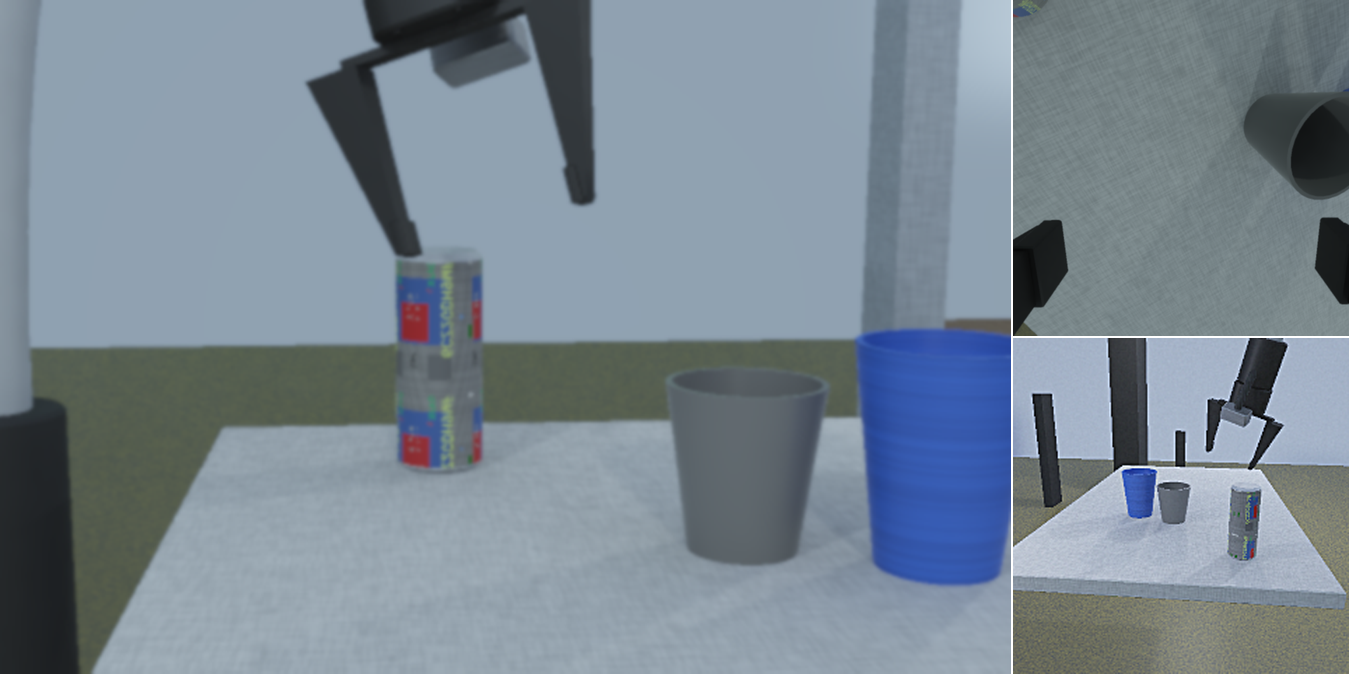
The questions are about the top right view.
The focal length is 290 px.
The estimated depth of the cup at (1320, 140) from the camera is 25.2 centimeters.
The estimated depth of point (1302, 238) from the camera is 34.5 centimeters.
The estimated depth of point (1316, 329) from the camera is 42.4 centimeters.
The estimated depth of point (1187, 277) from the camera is 31.6 centimeters.
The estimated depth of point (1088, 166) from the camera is 24.3 centimeters.
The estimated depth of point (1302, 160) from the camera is 25.6 centimeters.
